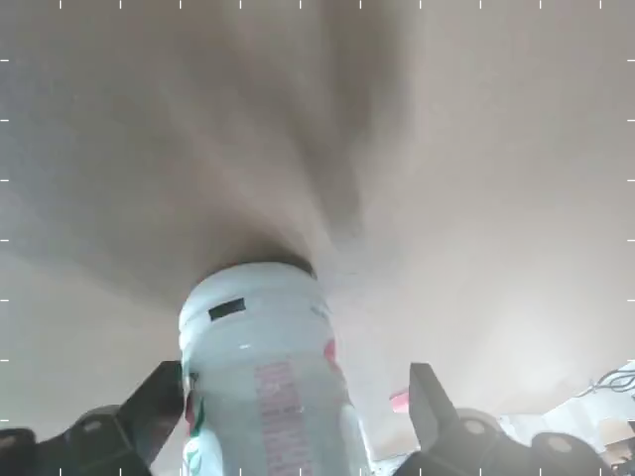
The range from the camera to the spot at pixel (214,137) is 11 cm.
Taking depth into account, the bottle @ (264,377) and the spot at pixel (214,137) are 8 cm apart.
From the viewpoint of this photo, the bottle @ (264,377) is 13 cm away.
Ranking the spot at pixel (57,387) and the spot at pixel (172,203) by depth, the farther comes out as the spot at pixel (57,387).
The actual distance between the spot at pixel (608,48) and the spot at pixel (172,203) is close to 14 cm.
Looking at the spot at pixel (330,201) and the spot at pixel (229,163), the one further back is the spot at pixel (330,201).
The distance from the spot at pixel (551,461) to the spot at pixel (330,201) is 10 cm.
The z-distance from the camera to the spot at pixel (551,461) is 8 cm.
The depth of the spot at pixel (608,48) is 11 cm.
